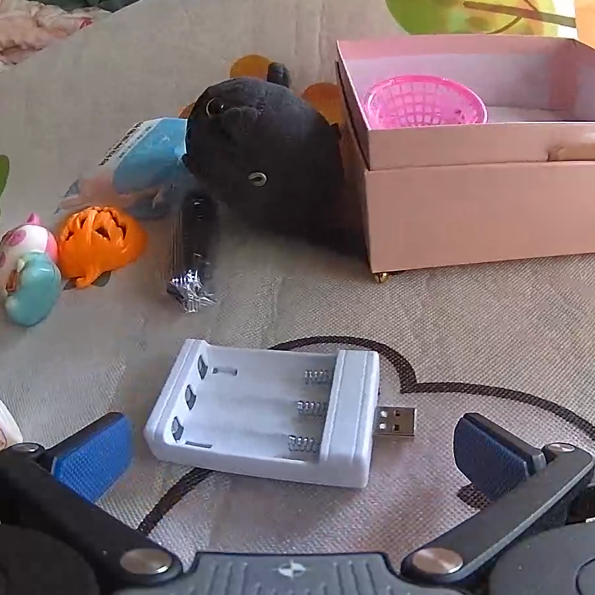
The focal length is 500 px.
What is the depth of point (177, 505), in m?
0.158
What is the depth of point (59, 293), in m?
0.254
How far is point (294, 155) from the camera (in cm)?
22.8
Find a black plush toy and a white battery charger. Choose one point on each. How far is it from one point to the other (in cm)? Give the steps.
Black plush toy: at (260, 150), depth ≈ 22.4 cm
White battery charger: at (260, 413), depth ≈ 17.1 cm
Gap across the image ≈ 11.0 cm
Depth gap = 22.4 - 17.1 = 5.3 cm
Straight-line distance = √(gap across the image² + depth gap²) = √(11.0² + 5.3²) = 12.2 cm
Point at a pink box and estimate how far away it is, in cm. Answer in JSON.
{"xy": [448, 194], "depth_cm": 19.5}
